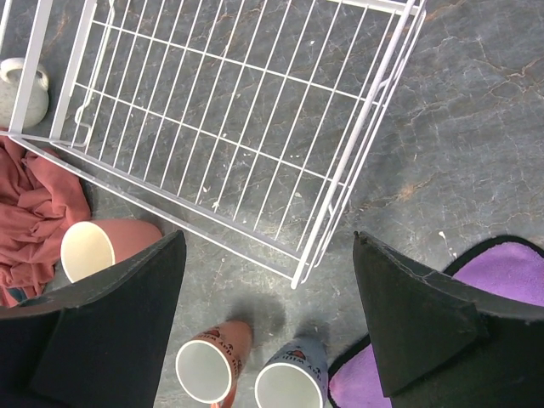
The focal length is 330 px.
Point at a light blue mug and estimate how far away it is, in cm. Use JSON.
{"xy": [293, 378], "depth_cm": 32.3}
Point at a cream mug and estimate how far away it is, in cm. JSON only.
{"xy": [38, 104], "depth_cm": 49.7}
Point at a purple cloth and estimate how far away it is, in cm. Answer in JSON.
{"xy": [507, 271], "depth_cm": 31.9}
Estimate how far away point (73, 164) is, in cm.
51.4
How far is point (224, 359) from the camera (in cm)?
33.5
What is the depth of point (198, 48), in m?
0.431
